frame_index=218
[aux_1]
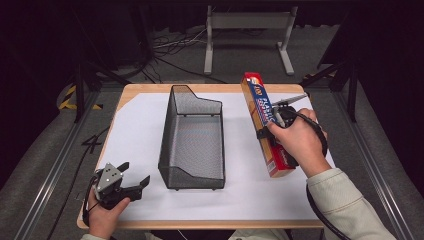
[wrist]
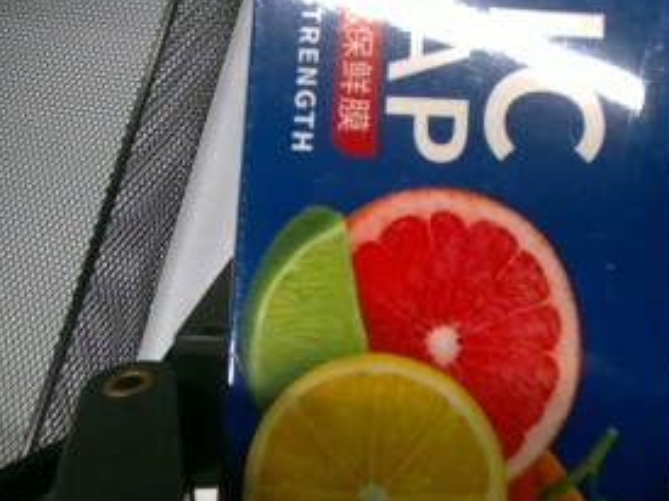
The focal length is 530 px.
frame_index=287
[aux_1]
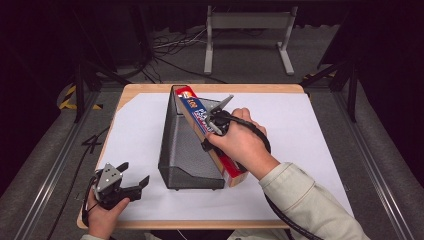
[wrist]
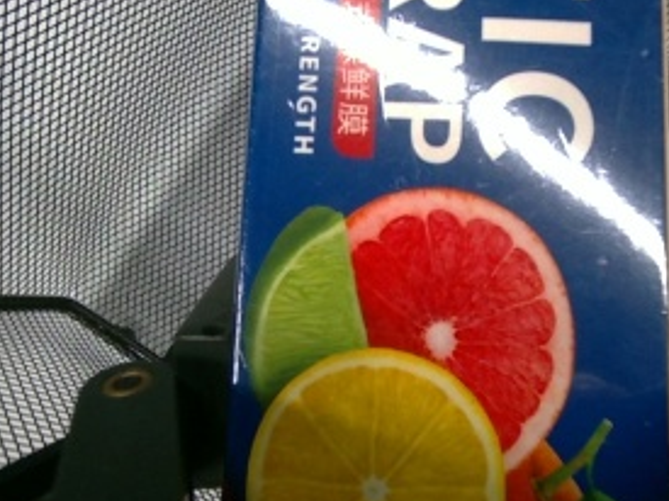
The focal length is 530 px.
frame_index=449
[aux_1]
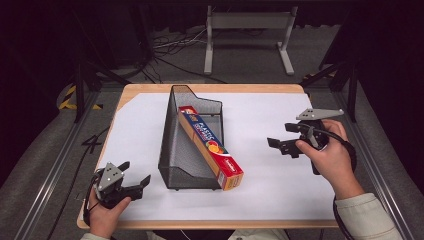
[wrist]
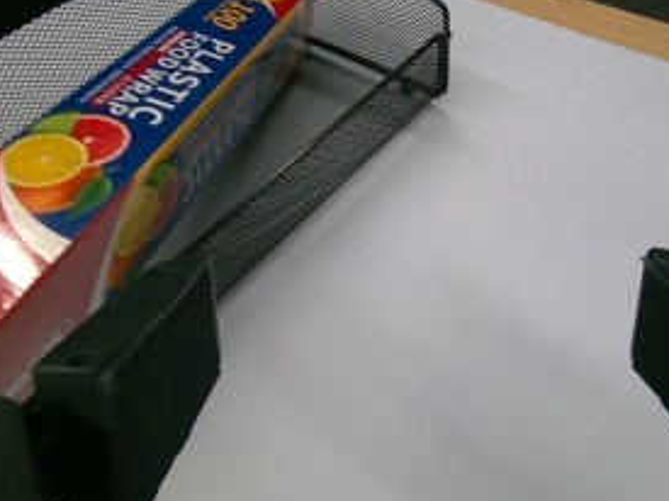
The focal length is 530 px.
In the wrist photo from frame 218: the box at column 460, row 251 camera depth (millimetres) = 67
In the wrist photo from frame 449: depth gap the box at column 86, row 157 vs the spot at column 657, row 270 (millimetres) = 138
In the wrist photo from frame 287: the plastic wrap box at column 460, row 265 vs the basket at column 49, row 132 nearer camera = plastic wrap box
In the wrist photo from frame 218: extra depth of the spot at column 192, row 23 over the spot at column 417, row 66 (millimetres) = 151
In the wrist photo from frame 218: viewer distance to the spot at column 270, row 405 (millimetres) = 69
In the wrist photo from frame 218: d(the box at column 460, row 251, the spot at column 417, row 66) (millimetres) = 25
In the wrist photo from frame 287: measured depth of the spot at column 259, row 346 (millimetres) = 70
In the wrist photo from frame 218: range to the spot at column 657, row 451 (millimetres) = 65
